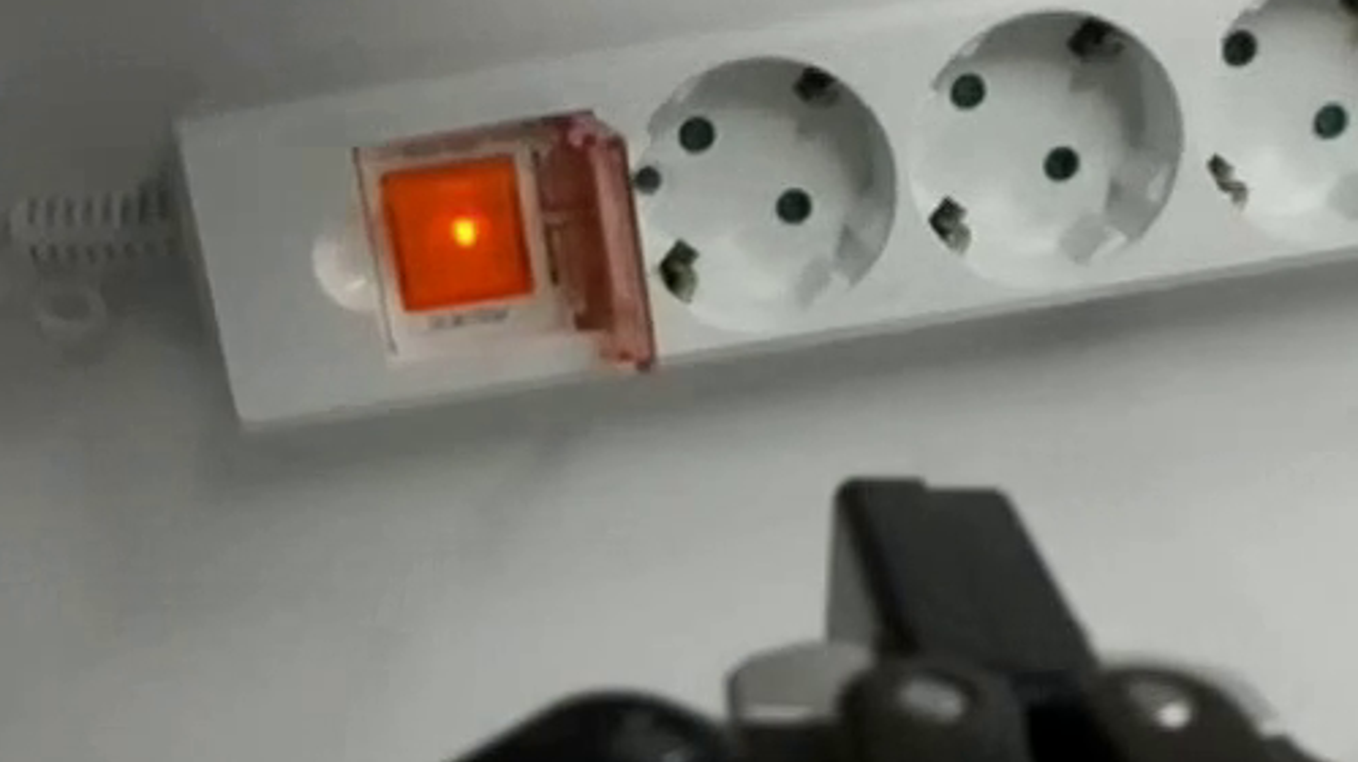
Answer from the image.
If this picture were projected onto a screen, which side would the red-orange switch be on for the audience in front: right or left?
left

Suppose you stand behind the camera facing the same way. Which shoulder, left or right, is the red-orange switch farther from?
right

